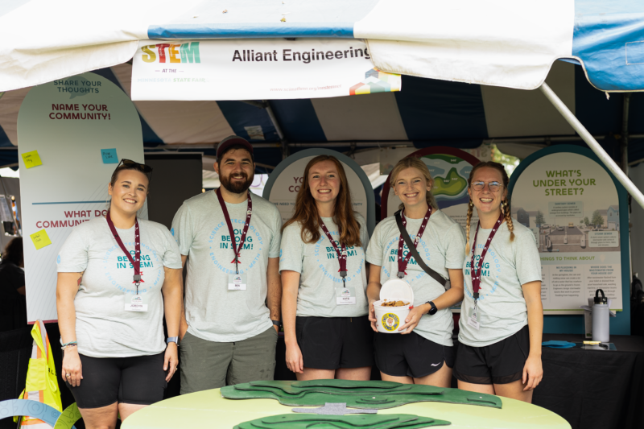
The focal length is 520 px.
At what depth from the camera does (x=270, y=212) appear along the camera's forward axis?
2.81 m

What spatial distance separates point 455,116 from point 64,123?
118 inches

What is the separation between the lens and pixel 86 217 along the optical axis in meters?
2.94

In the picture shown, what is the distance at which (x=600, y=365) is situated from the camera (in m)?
3.00

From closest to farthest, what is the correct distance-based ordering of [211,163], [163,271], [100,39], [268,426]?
[268,426] → [100,39] → [163,271] → [211,163]

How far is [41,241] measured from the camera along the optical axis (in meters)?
2.83

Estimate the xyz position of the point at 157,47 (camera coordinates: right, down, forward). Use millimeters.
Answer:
(-651, -659, 2049)

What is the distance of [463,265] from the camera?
252 centimetres

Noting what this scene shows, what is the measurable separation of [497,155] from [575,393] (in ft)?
7.40

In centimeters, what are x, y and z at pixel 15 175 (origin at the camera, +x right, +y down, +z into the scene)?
(-399, -50, 675)

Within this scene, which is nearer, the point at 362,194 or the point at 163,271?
the point at 163,271

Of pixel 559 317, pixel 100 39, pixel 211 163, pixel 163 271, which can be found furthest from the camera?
pixel 211 163

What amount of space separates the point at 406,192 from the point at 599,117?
7.97 feet

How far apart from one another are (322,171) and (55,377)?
1749 millimetres

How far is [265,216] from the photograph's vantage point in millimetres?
2779

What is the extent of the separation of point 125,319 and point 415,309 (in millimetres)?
1312

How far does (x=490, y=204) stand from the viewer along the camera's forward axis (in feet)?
7.99

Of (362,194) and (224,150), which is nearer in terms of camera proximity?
(224,150)

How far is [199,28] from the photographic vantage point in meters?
1.99

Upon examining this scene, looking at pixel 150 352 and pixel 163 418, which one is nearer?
pixel 163 418

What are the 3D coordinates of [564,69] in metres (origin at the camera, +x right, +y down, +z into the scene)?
(1.76, -1.05, 3.76)

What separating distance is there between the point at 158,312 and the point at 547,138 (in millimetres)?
3508

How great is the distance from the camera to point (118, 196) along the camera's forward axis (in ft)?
7.87
